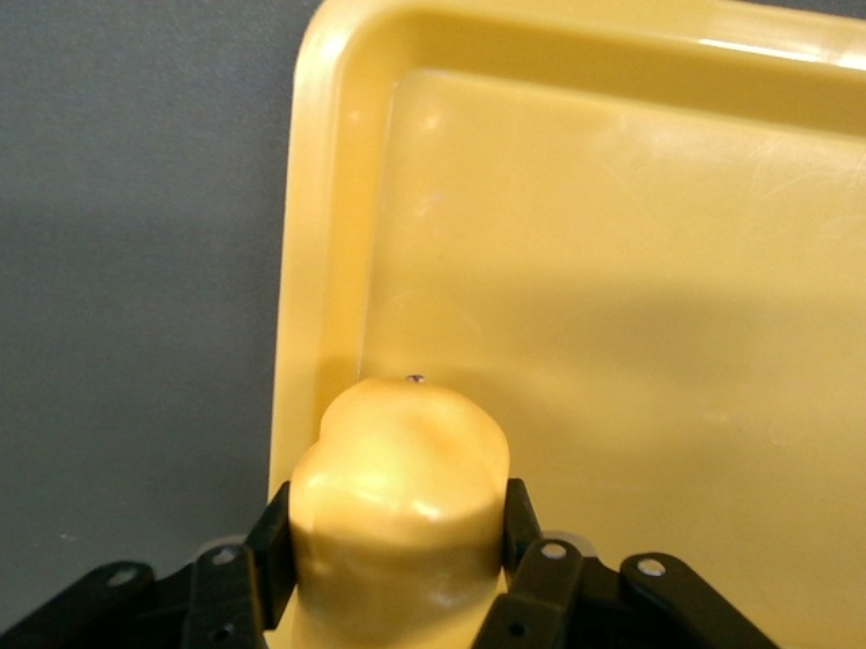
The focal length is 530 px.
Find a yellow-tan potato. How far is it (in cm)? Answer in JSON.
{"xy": [401, 507], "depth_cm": 12.3}
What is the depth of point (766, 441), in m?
0.205
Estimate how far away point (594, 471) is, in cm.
20.8
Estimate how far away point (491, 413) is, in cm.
20.1
